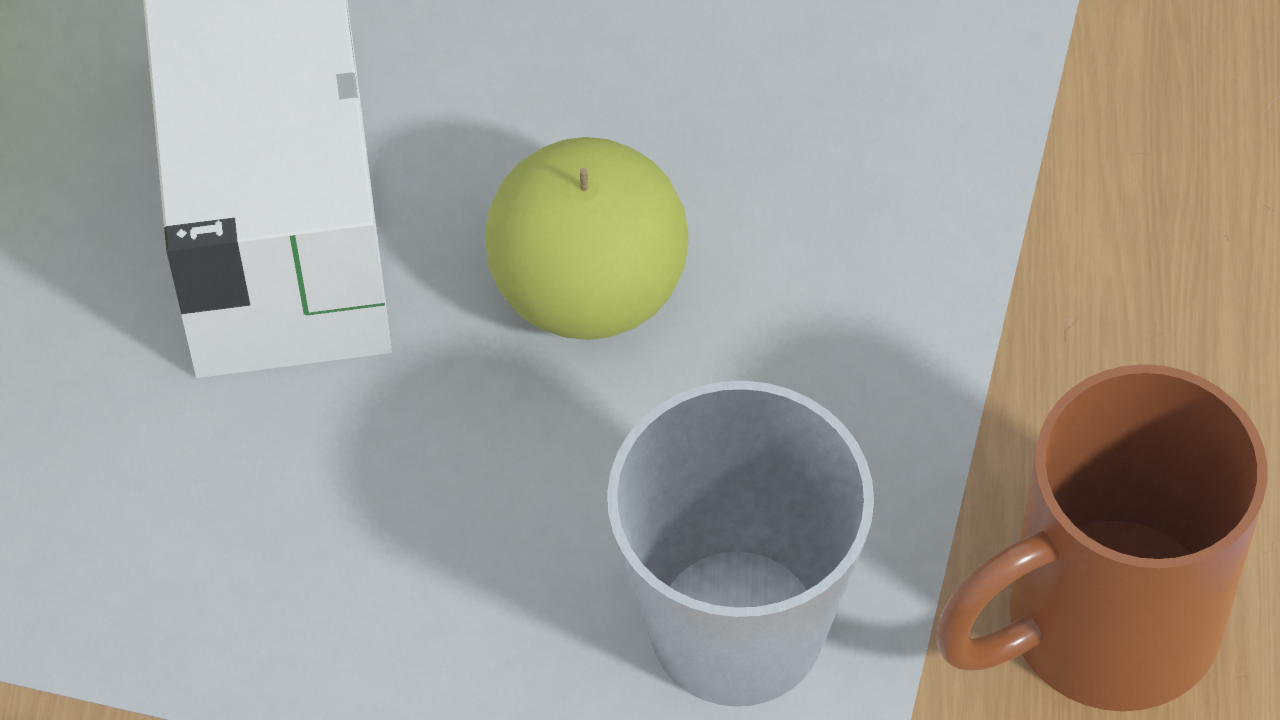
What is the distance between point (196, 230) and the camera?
1.149 meters

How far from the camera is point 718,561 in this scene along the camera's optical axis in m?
1.176

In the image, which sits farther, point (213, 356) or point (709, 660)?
point (213, 356)

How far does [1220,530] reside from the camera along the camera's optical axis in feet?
3.751

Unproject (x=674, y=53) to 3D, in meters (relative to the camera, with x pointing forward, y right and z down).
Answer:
(1.280, 0.012, -0.108)

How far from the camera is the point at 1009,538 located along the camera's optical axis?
1184mm

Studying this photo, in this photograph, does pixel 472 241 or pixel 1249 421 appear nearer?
pixel 1249 421

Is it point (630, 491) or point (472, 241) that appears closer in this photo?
point (630, 491)

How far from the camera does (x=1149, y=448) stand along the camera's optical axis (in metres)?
1.138

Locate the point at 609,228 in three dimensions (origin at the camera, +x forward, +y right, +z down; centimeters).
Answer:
(117.5, -1.0, -4.2)

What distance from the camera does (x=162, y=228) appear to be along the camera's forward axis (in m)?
1.246

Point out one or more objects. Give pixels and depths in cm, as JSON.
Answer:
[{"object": "box", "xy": [265, 182], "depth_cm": 115.7}]

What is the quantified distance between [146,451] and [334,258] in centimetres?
9.9

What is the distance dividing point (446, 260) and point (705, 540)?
0.144m

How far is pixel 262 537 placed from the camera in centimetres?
118.7

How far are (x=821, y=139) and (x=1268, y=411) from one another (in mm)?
181

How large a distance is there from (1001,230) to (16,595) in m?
0.352

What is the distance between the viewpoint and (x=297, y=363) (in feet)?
3.993
